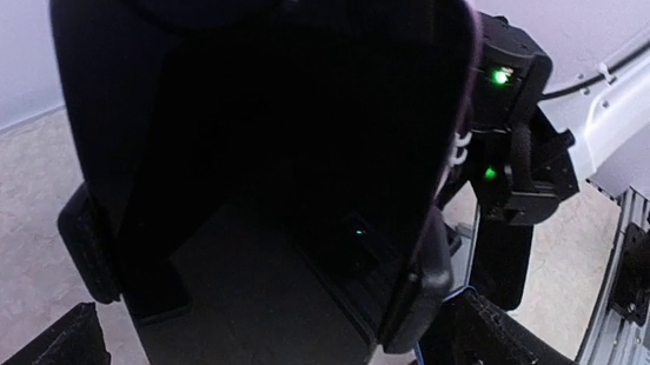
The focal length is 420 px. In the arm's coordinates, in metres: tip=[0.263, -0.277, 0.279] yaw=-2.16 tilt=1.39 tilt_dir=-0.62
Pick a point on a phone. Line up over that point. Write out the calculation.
Phone: at (266, 97)
Spot straight below the gripper: (270, 356)
Gap right in the image ≈ -0.009 m
Gap up in the image ≈ 0.014 m
Image right, in the arm's axes = (cos(yaw), sin(yaw)) = (cos(-2.16), sin(-2.16)) = (-0.556, -0.831)
Image up, in the arm's axes = (-sin(yaw), cos(yaw)) = (0.831, -0.556)
Move = gap right × image right + gap up × image up = -0.009 × (-0.556, -0.831) + 0.014 × (0.831, -0.556) = (0.017, 0.000) m
Target = tip + move = (0.263, -0.277) + (0.017, 0.000) = (0.280, -0.277) m
Distance to move = √(0.017² + 0.000²) = 0.017 m
Lined up already (within 0.02 m)? 0.017 < 0.02, so yes
